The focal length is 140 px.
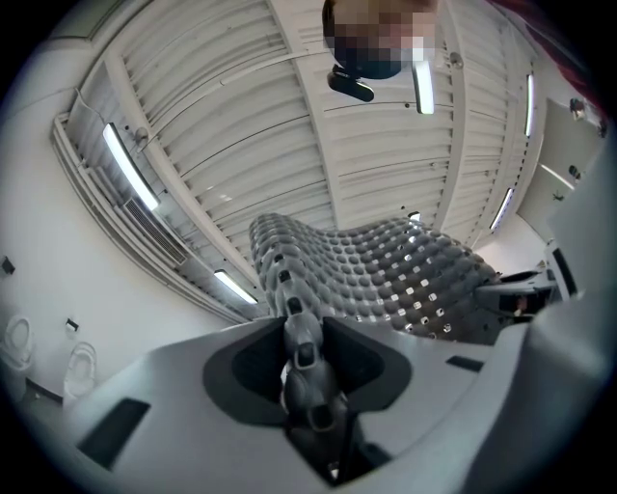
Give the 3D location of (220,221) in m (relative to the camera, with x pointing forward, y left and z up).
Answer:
(1.800, 1.171, 0.339)

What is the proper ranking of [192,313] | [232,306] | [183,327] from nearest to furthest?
[183,327], [192,313], [232,306]

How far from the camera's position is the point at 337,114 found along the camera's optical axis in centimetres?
111.7

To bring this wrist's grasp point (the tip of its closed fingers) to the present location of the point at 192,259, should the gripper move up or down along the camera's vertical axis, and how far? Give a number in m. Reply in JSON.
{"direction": "down", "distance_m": 0.174}

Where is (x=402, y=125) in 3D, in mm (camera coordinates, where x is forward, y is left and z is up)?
(1170, -1078, 1352)

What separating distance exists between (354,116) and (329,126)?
0.941 ft

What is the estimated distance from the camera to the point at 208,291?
2969 millimetres

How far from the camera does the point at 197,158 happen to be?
1213 millimetres

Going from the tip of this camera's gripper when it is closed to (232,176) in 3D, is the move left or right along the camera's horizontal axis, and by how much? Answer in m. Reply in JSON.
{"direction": "left", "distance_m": 0.826}

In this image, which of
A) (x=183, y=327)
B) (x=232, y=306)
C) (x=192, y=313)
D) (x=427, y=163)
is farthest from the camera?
(x=232, y=306)

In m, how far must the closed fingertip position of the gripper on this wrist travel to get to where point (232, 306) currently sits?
4.17

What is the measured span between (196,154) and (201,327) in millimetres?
3203

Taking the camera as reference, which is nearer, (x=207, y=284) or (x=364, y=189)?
(x=364, y=189)

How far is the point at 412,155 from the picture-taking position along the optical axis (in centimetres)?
140.6

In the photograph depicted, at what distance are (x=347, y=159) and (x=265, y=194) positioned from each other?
102.0cm

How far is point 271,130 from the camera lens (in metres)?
1.18

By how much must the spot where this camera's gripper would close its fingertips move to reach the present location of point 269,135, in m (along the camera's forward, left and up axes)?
(1.095, 0.370, 1.144)

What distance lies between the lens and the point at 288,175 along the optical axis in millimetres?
1513

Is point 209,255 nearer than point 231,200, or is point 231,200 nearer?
point 231,200

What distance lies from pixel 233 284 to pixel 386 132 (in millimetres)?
2966

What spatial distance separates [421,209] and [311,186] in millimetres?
1877

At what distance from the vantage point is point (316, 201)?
176.7 centimetres

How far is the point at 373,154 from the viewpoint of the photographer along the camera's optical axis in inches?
55.61

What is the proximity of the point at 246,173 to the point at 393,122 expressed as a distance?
1727mm

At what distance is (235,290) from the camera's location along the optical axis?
2380mm

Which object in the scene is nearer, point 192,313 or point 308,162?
point 308,162

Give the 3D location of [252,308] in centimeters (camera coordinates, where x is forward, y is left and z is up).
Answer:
(359.8, 145.2, -166.5)
